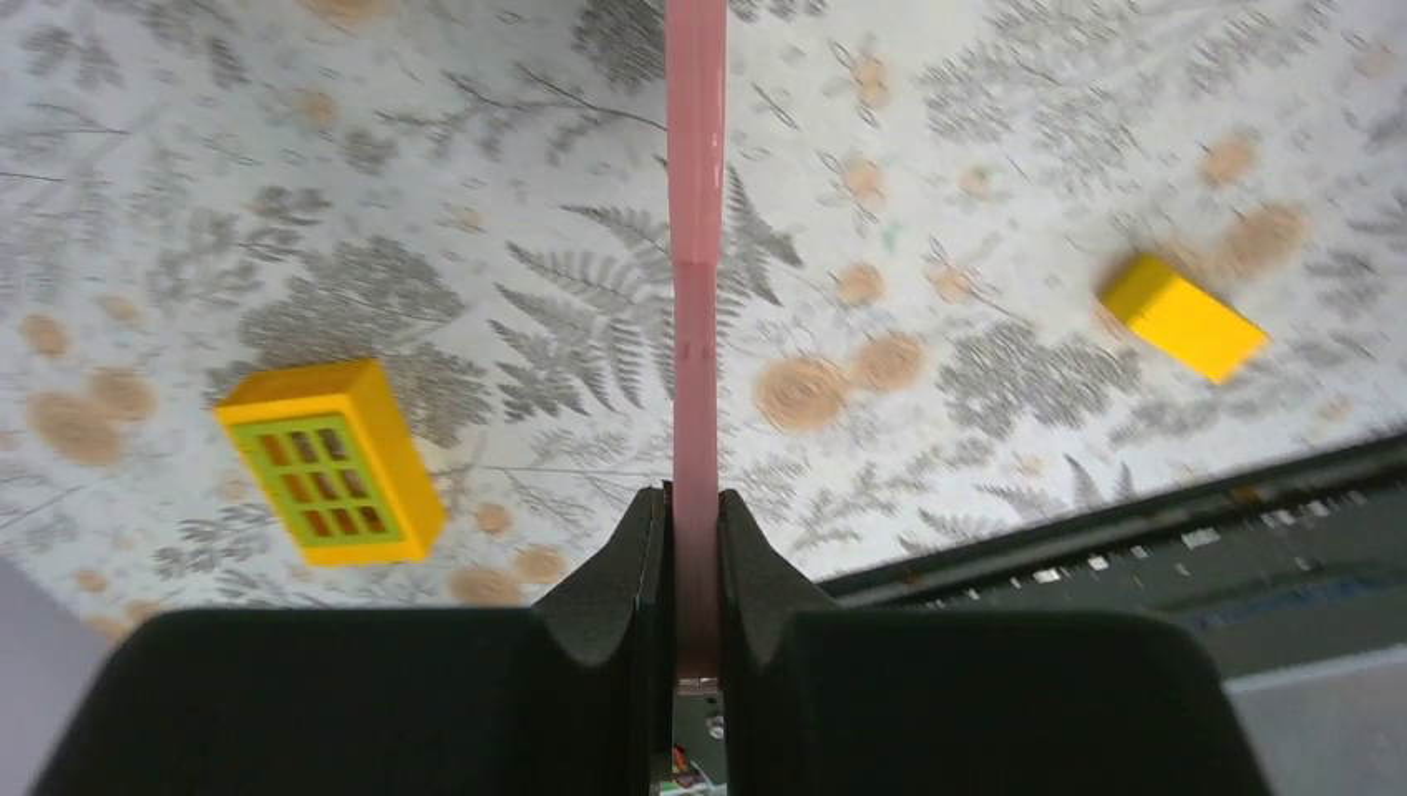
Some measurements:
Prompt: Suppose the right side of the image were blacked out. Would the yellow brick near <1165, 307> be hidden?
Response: Yes.

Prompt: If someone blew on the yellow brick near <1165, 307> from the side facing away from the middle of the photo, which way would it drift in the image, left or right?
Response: Left.

